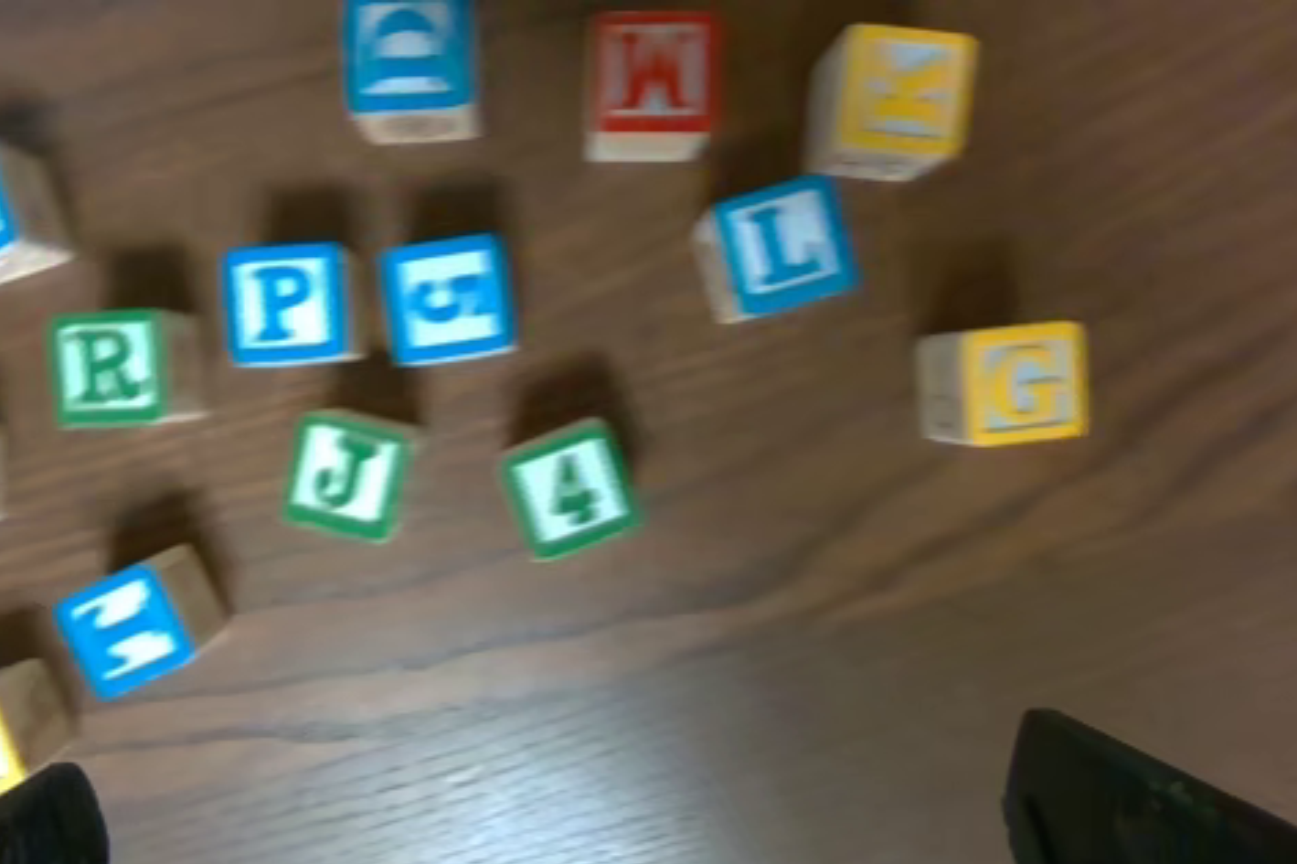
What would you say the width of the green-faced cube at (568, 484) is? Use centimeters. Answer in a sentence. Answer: A gripper closing on the green-faced cube at (568, 484) needs an opening of about 3.2 centimeters.
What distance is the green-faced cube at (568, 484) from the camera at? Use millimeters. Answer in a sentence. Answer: The green-faced cube at (568, 484) sits 237 millimeters from the camera.
